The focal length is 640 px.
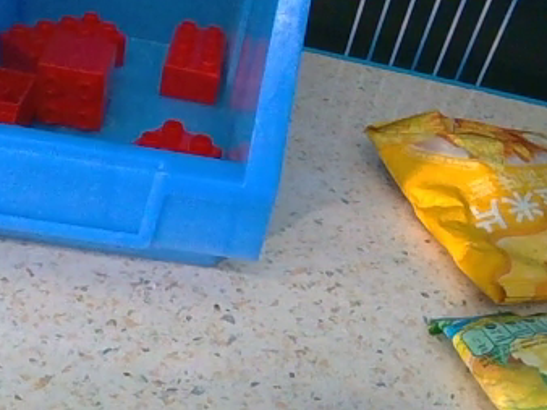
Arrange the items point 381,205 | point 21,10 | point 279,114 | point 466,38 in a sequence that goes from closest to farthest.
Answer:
1. point 279,114
2. point 381,205
3. point 21,10
4. point 466,38

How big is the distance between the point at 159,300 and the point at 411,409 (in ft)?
0.325

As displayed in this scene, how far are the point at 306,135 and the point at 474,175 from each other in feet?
0.318

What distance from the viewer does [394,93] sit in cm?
44.4

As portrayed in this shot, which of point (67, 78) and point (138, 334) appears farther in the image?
point (67, 78)

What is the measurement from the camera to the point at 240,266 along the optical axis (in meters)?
0.264

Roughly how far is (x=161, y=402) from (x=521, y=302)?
0.168 m

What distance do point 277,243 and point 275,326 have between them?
4.9 centimetres

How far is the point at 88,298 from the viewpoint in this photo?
0.230 metres

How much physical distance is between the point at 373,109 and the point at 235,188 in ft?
0.737

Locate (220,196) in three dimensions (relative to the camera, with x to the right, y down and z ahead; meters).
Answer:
(-0.018, -0.003, 0.212)

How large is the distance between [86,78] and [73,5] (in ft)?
0.363

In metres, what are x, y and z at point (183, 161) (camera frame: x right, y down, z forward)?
(-0.030, -0.015, 0.212)

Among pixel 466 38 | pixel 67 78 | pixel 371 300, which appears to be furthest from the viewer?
pixel 466 38

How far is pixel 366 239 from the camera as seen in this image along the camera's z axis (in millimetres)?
300

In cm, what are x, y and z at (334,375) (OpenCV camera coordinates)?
(2.2, 6.1, 22.9)

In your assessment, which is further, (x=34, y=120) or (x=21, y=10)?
(x=21, y=10)

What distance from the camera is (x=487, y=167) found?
0.322 metres

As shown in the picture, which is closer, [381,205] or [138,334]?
[138,334]

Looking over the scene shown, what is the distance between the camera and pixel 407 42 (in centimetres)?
50.5

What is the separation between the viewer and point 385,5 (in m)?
0.486

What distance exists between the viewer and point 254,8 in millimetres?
281

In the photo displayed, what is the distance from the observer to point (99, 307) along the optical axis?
22.8 centimetres
